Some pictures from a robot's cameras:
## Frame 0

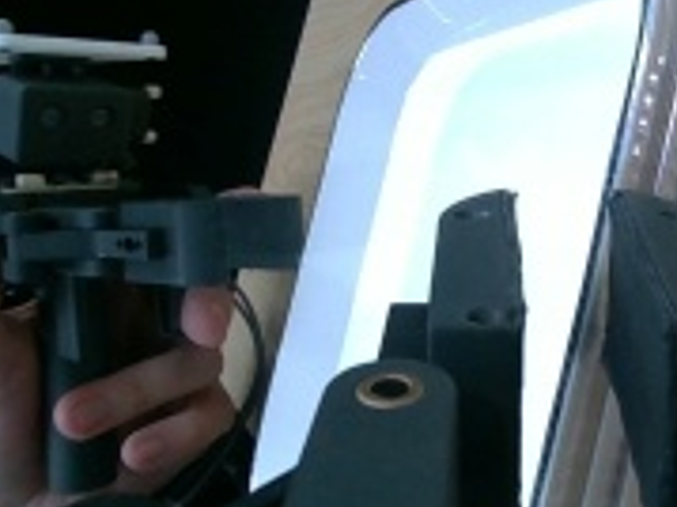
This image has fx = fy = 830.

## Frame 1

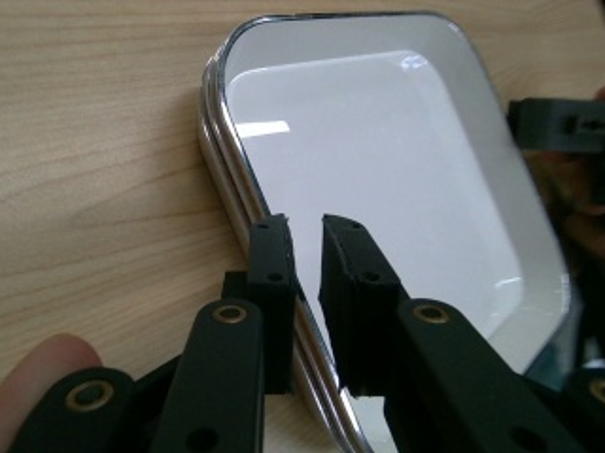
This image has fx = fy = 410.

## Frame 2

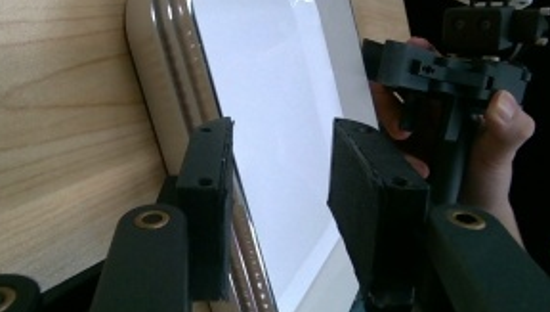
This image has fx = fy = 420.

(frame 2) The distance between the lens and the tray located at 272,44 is 0.197 metres.
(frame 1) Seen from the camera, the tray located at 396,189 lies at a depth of 0.187 metres.
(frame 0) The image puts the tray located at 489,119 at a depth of 0.197 metres.
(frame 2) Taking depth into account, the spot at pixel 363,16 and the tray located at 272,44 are 0.223 metres apart.
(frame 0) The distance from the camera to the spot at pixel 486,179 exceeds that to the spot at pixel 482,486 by 0.117 metres.
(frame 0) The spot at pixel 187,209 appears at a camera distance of 0.231 metres.
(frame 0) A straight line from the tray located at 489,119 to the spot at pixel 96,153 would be 0.174 metres long.
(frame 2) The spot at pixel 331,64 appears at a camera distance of 0.242 metres.
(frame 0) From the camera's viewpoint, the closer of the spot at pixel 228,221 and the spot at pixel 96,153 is the spot at pixel 228,221.
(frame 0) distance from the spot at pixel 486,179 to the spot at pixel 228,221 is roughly 0.096 metres
